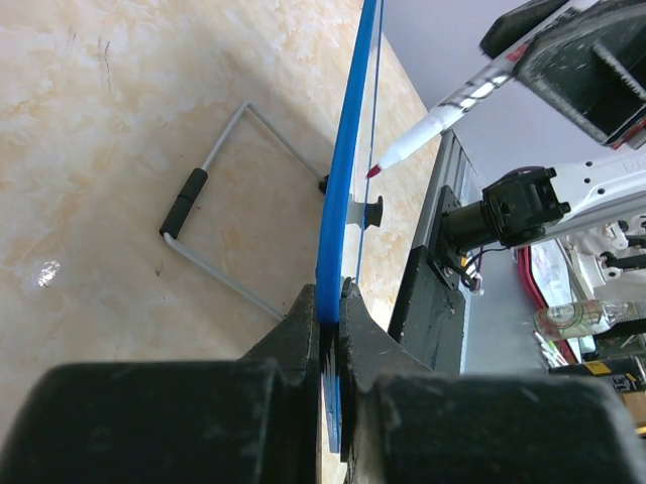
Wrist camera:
depth from camera for the surface at (51, 365)
Give it in inches.
Answer: 6.7 in
Would you say the surface at (533, 393) or the surface at (341, 162) is farther from the camera?
Answer: the surface at (341, 162)
What's the 3D distance the surface at (51, 365) to the surface at (68, 133)? Give it in inches.
Answer: 4.6 in
Tell me the distance from the camera to the surface at (68, 133). Give it in inches.
Answer: 8.1 in
How much distance lies between the surface at (190, 131) and the surface at (291, 224), point to point? Give it in inches.
Answer: 4.1 in
Please compute the straight-line distance between the surface at (341, 162) and the surface at (533, 393). Give it in inches.
Answer: 3.3 in
